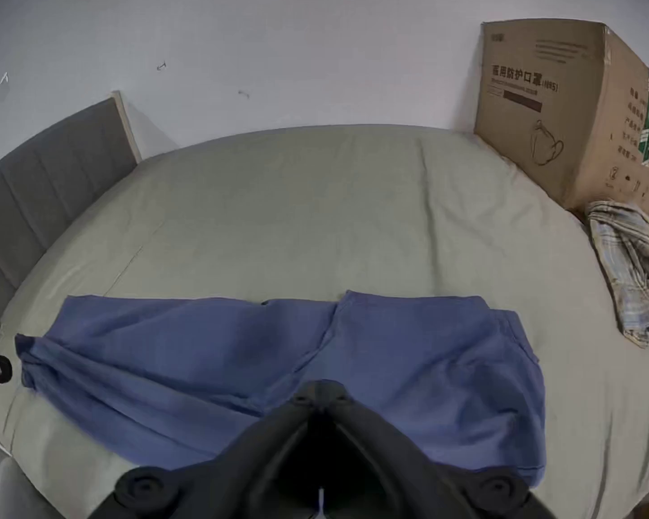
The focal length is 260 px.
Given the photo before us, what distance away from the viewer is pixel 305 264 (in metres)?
0.33

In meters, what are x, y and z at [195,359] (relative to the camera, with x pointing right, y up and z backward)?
(-0.131, -0.099, -0.223)

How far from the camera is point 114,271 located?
0.35 meters

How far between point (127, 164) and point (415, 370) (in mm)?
1291

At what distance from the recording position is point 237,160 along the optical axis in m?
0.67

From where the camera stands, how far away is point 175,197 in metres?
0.54

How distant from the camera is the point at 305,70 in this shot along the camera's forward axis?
2.576 feet

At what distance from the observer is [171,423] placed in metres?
0.17

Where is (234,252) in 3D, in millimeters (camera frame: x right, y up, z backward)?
(-131, 12, -357)

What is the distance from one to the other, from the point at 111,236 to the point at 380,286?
1.895 ft

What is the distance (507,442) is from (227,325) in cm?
29.5

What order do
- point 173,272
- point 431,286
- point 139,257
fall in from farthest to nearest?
point 139,257
point 173,272
point 431,286

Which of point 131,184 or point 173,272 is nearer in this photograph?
point 173,272

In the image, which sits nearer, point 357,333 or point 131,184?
point 357,333

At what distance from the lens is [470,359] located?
0.21 m

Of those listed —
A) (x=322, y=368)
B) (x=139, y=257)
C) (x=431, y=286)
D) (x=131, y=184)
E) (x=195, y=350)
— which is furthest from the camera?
(x=131, y=184)

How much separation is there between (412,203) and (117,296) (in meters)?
0.51

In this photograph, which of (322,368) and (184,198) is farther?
(184,198)

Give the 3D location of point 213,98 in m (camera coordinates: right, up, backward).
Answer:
(-0.440, 0.657, -0.843)

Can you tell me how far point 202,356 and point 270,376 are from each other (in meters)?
0.08

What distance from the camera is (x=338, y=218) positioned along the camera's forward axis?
1.322 feet

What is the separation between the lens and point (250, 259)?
1.125ft

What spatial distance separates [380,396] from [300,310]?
0.389 ft
